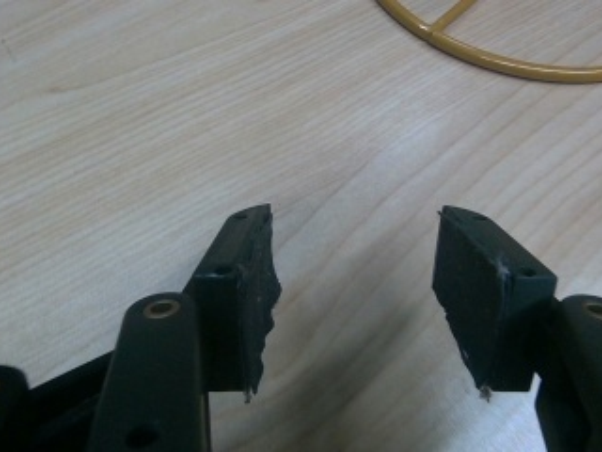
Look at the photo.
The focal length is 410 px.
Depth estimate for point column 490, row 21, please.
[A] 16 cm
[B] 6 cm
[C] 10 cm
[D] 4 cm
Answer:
[A]
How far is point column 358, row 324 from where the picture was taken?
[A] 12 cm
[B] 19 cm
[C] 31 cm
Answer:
[A]
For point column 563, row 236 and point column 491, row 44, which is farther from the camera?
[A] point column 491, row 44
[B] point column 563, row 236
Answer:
[A]
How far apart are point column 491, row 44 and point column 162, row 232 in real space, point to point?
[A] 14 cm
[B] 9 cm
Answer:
[A]
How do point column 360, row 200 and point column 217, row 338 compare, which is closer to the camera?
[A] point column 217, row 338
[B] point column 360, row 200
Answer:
[A]
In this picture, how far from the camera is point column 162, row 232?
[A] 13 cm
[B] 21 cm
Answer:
[A]
